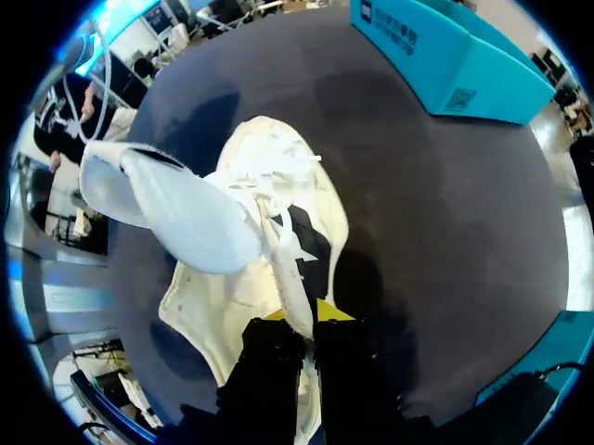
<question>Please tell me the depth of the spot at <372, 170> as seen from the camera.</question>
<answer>roughly 0.195 metres</answer>
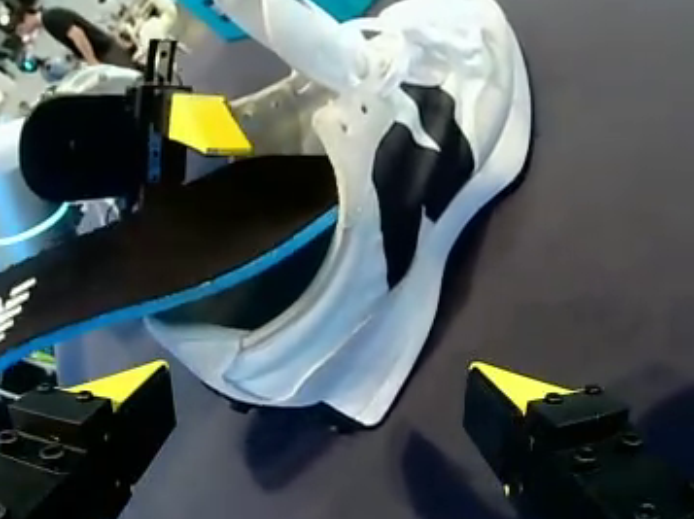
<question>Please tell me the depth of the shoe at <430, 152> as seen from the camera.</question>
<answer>roughly 0.182 metres</answer>
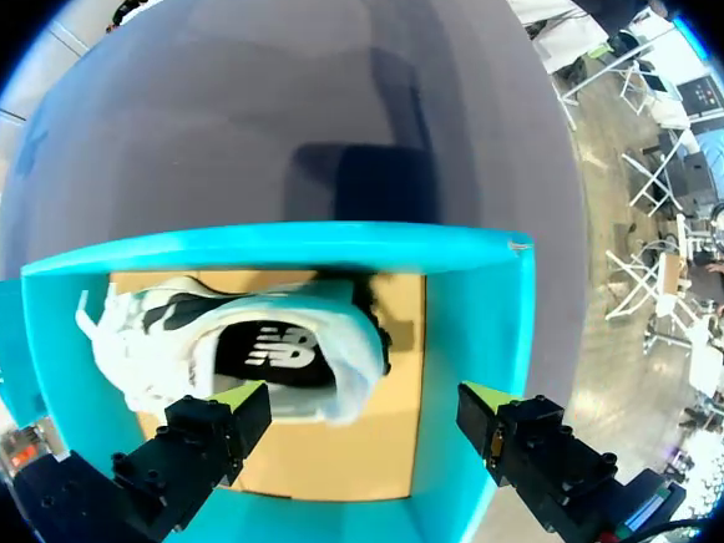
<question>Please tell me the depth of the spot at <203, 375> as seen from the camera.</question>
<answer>roughly 0.113 metres</answer>
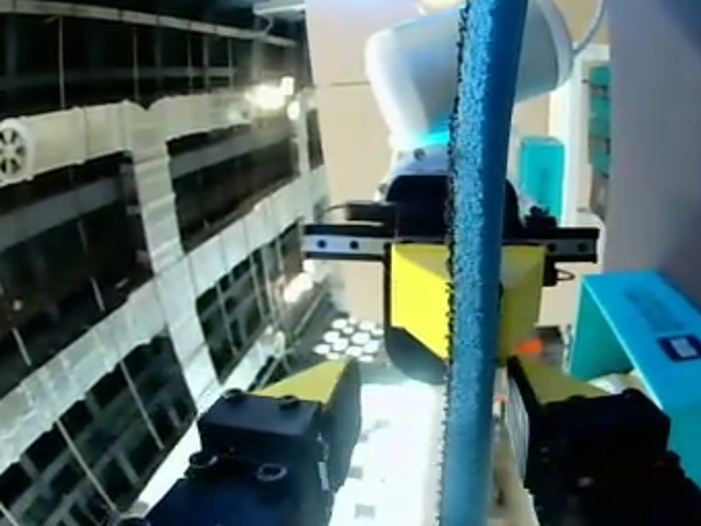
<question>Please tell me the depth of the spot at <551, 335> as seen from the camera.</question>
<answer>roughly 3.759 metres</answer>
